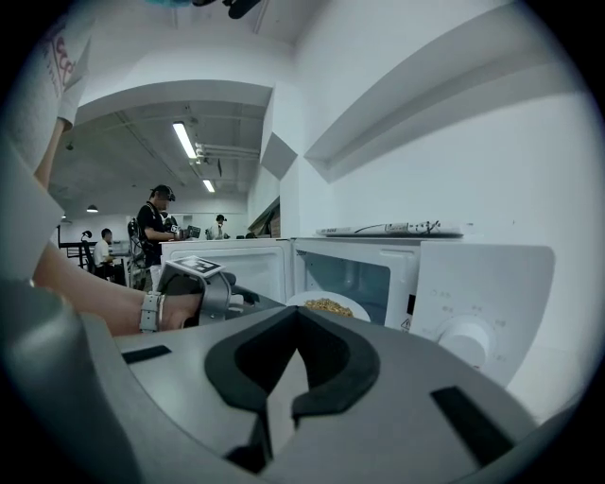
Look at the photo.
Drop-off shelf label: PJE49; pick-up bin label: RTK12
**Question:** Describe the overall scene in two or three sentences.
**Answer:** A gripper is in the foreground, facing a white microwave with a dial and a plate of food at its opening. An arm wearing a wristband reaches in from the left. Behind, several people are in a white room with ceiling lights.

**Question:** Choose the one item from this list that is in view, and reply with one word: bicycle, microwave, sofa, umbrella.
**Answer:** Microwave

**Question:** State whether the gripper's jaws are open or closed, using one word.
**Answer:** Open

**Question:** How far off is the spot at x=296, y=168 from whoever took this picture (cm)?
**Answer:** 77.9

**Question:** Tell me the distance between the camera and the plate @ x=325, y=305. Give it in cm.
**Answer:** 25.4

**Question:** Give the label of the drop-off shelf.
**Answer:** The drop-off shelf label is PJE49.

